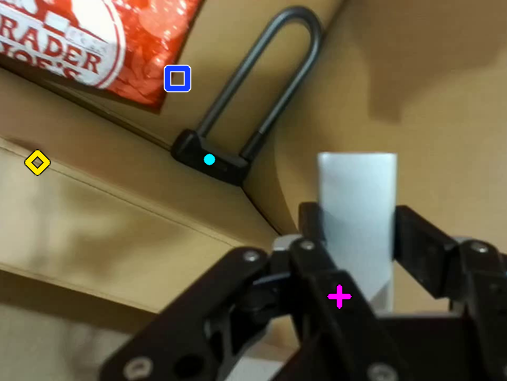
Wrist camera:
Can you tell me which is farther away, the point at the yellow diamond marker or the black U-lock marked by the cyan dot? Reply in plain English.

The black U-lock marked by the cyan dot, it's more distant.

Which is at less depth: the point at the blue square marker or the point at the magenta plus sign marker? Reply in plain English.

I'd say the point at the magenta plus sign marker.

